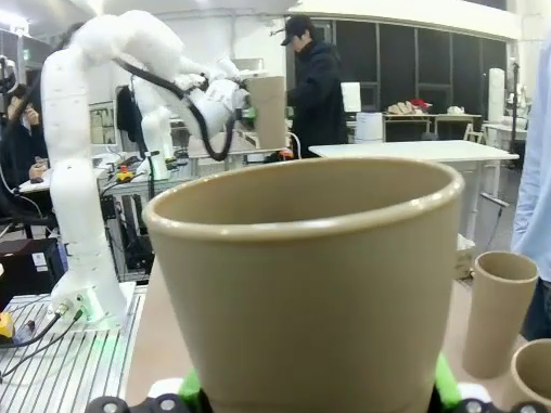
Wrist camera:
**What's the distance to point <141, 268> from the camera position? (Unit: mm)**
Approximately 2574 millimeters.

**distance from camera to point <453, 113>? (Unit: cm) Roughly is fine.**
Around 647 centimeters.

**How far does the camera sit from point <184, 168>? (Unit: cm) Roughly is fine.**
Estimated at 266 centimeters.

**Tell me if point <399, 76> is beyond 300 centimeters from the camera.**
yes

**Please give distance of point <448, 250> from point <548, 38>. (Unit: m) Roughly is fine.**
About 0.88 meters.

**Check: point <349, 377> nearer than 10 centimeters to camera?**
yes

